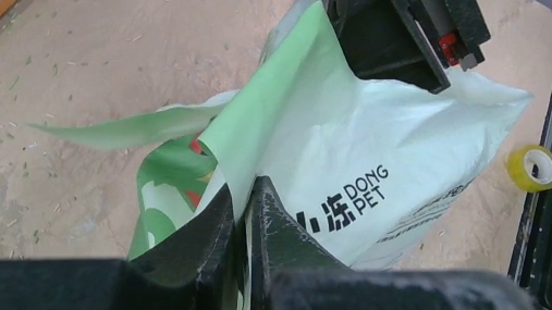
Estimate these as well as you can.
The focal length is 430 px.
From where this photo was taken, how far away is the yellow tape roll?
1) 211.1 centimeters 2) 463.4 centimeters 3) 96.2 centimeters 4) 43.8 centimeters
4
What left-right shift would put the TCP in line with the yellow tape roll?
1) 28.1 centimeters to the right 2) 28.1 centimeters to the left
1
